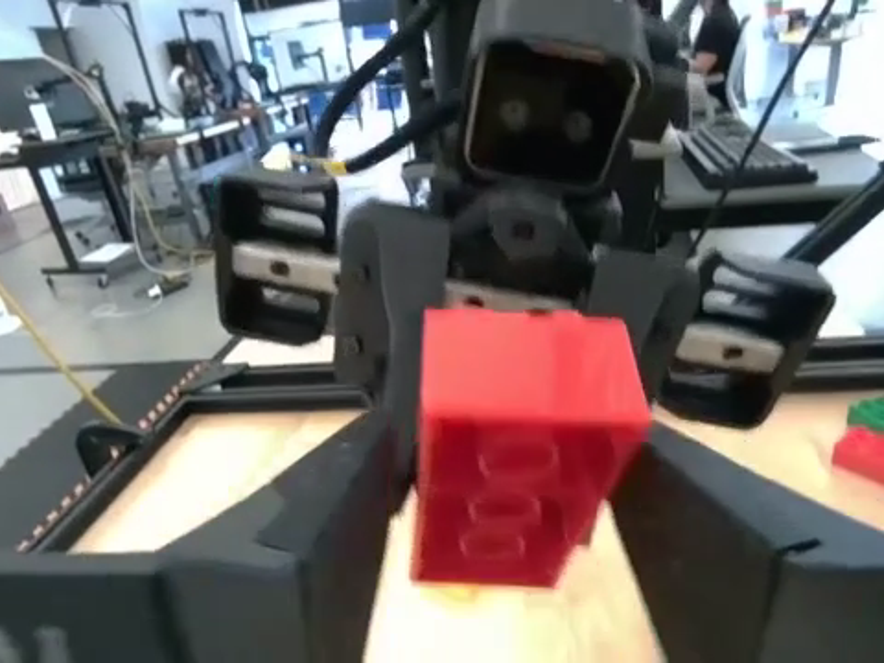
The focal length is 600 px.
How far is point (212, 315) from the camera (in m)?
3.432
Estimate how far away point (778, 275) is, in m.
0.178
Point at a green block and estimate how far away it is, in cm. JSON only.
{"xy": [883, 415], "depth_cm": 46.9}
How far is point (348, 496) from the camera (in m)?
0.074
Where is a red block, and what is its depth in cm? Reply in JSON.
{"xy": [535, 415], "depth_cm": 8.6}
